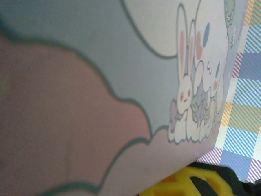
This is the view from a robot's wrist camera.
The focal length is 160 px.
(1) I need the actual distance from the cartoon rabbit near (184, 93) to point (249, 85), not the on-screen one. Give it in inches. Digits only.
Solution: 24.1
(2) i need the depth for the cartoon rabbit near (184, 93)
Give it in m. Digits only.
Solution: 0.066
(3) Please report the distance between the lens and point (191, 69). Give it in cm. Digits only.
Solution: 6.7
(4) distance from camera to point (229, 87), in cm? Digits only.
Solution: 56.9
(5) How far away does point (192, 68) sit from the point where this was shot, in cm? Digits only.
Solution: 6.8
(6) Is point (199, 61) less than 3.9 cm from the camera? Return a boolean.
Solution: False
